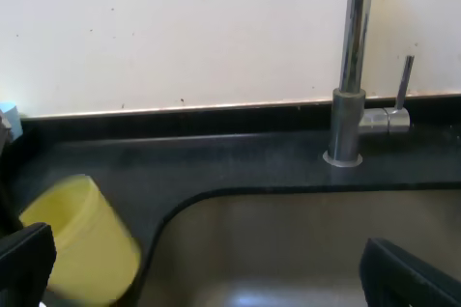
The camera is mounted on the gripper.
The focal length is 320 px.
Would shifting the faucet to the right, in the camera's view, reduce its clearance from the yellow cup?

no

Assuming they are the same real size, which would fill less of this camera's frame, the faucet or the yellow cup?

the faucet

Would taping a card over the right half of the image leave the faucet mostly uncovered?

no

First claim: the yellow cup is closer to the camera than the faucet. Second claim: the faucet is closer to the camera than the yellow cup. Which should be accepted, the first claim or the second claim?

the first claim

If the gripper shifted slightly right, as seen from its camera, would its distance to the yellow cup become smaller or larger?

larger

